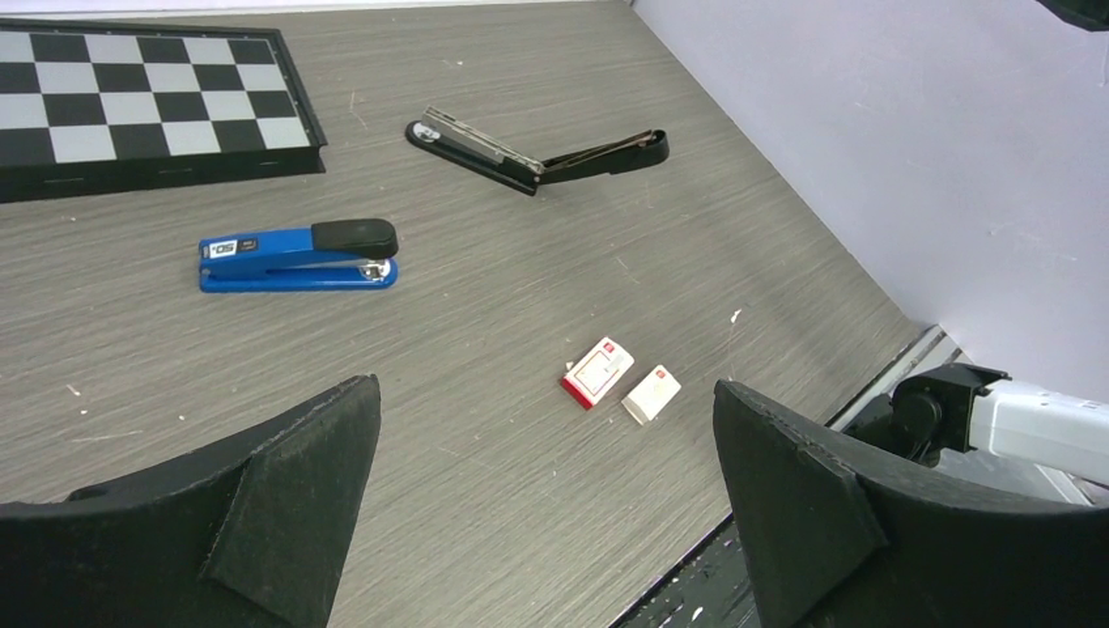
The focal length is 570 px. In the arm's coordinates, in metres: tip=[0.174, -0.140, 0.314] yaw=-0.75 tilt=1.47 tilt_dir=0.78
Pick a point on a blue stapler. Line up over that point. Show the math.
Blue stapler: at (328, 255)
Spot straight below the gripper: (390, 577)
Gap right in the picture ≈ -0.088 m
Gap up in the picture ≈ 0.221 m
Picture right, in the arm's axes = (cos(yaw), sin(yaw)) = (cos(-0.75), sin(-0.75)) = (0.732, -0.682)
Picture up, in the arm's axes = (-sin(yaw), cos(yaw)) = (0.682, 0.732)
Move = gap right * picture right + gap up * picture up = -0.088 * (0.732, -0.682) + 0.221 * (0.682, 0.732) = (0.086, 0.222) m
Goal = tip + move = (0.174, -0.140) + (0.086, 0.222) = (0.260, 0.082) m
Distance to move = sqrt(0.086^2 + 0.222^2) = 0.238 m
Lined up before moving (within 0.02 m)? 0.238 >= 0.02, so no
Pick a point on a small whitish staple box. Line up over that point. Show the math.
Small whitish staple box: at (649, 398)
Spot straight below the gripper: (390, 577)
Gap right in the picture ≈ 0.207 m
Gap up in the picture ≈ 0.162 m
Picture right, in the arm's axes = (cos(yaw), sin(yaw)) = (cos(-0.75), sin(-0.75)) = (0.732, -0.682)
Picture up, in the arm's axes = (-sin(yaw), cos(yaw)) = (0.682, 0.732)
Move = gap right * picture right + gap up * picture up = 0.207 * (0.732, -0.682) + 0.162 * (0.682, 0.732) = (0.262, -0.023) m
Goal = tip + move = (0.174, -0.140) + (0.262, -0.023) = (0.436, -0.163) m
Distance to move = sqrt(0.262^2 + (-0.023)^2) = 0.263 m
Lined up before moving (within 0.02 m)? 0.263 >= 0.02, so no
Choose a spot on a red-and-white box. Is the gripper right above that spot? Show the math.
Red-and-white box: at (590, 378)
Spot straight below the gripper: (390, 577)
Gap right in the picture ≈ 0.148 m
Gap up in the picture ≈ 0.172 m
Picture right, in the arm's axes = (cos(yaw), sin(yaw)) = (cos(-0.75), sin(-0.75)) = (0.732, -0.682)
Picture up, in the arm's axes = (-sin(yaw), cos(yaw)) = (0.682, 0.732)
Move = gap right * picture right + gap up * picture up = 0.148 * (0.732, -0.682) + 0.172 * (0.682, 0.732) = (0.226, 0.025) m
Goal = tip + move = (0.174, -0.140) + (0.226, 0.025) = (0.400, -0.115) m
Distance to move = sqrt(0.226^2 + 0.025^2) = 0.227 m
Lined up (within 0.02 m)? 0.227 >= 0.02, so no
